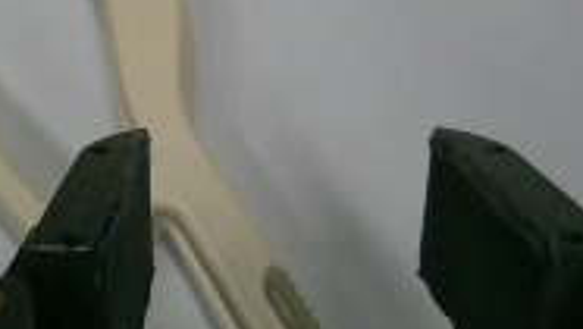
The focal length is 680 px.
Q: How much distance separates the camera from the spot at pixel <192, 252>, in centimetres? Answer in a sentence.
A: Its depth is about 13.5 centimeters.
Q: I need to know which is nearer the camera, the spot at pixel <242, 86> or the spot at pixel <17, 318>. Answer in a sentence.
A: The spot at pixel <17, 318> is in front.
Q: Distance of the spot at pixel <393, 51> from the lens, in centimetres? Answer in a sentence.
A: It's roughly 15.2 centimeters from the lens.
